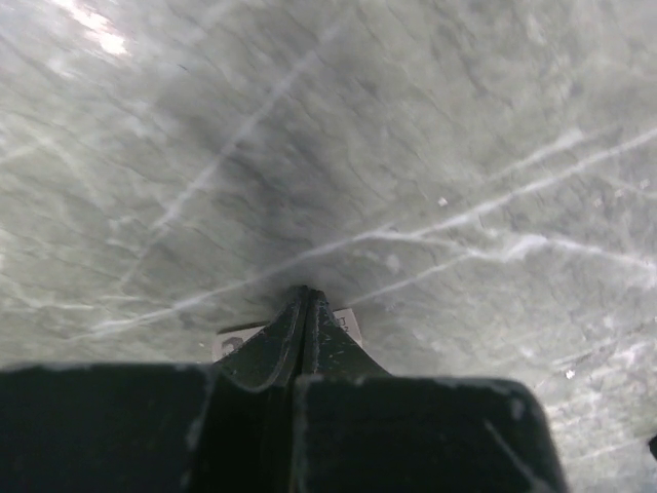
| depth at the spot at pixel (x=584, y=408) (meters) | 0.265 |
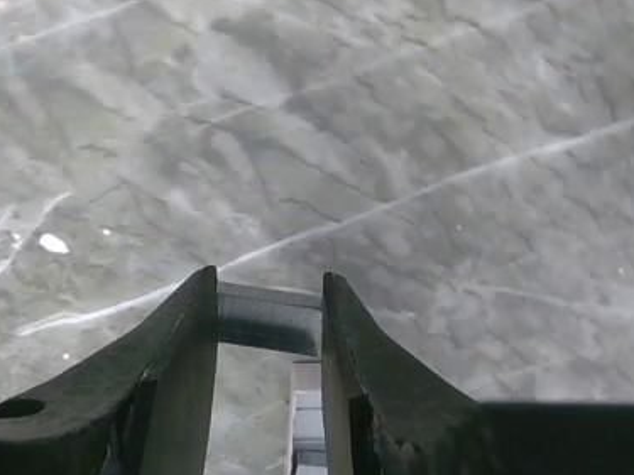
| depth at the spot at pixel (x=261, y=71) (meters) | 0.171 |
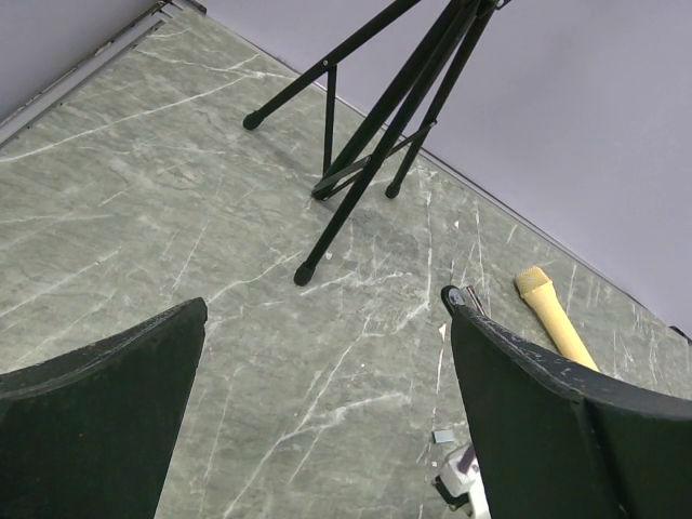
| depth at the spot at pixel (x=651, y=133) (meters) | 0.608 |
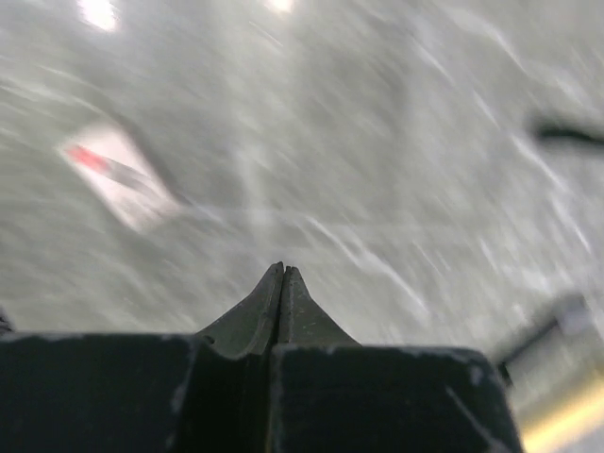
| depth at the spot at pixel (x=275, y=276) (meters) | 0.127 |
